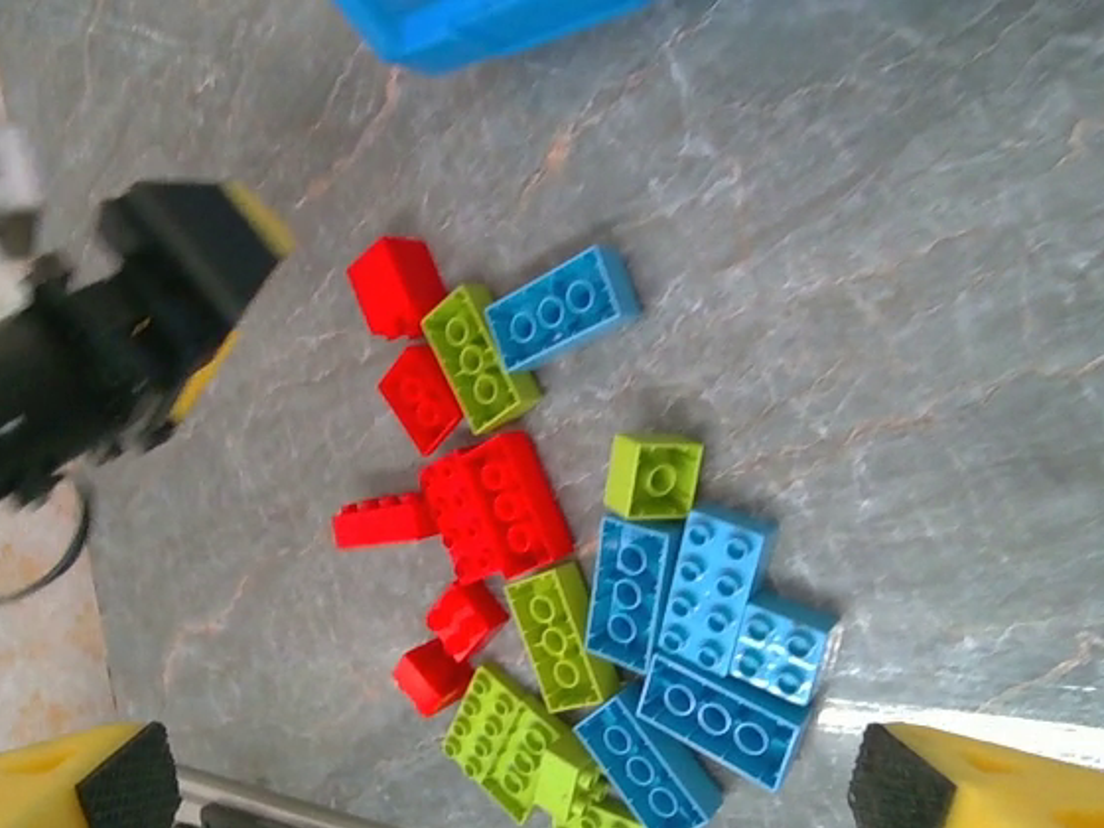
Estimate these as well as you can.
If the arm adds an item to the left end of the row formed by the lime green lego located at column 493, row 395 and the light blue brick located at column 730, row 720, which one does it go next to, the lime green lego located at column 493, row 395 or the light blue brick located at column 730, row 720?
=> The lime green lego.
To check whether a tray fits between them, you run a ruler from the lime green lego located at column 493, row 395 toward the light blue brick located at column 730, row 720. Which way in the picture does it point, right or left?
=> Right.
